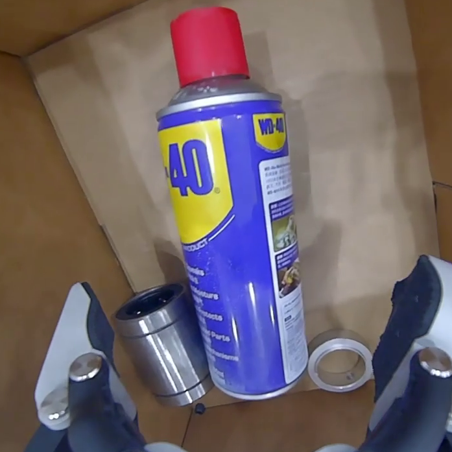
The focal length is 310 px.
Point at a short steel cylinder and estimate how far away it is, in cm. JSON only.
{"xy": [160, 343], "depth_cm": 19.0}
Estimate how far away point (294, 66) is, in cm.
17.0
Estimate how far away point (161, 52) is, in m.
0.171
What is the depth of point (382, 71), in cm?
16.8
